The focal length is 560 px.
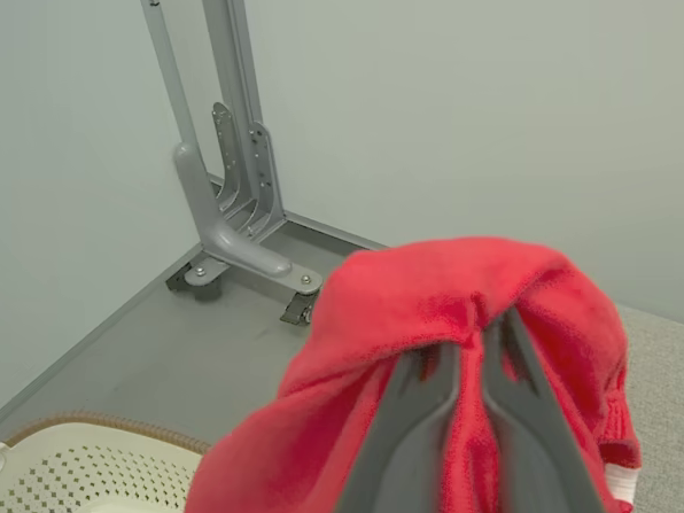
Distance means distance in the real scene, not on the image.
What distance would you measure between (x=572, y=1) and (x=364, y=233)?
482mm

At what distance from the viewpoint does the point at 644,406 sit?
346 millimetres

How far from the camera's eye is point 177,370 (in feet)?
2.835

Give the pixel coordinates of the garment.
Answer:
[308,452]

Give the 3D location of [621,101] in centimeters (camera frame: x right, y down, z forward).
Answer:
(30.6, -17.3, 58.0)

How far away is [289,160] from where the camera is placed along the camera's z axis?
0.924 metres

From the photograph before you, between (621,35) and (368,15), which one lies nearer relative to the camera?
(621,35)

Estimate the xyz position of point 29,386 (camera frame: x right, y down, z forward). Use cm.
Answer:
(-37.5, 15.9, 75.1)

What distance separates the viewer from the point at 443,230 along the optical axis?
2.730 ft

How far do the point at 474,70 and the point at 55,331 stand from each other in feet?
1.981

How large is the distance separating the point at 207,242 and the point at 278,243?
12.7 centimetres

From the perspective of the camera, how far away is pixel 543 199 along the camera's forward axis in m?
0.705

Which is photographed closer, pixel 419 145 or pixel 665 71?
pixel 665 71

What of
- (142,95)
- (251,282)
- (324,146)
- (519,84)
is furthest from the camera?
(251,282)

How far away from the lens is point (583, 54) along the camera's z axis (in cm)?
57.6

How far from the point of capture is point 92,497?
694mm

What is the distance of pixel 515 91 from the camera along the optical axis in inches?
25.30

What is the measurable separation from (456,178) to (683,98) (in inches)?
12.02
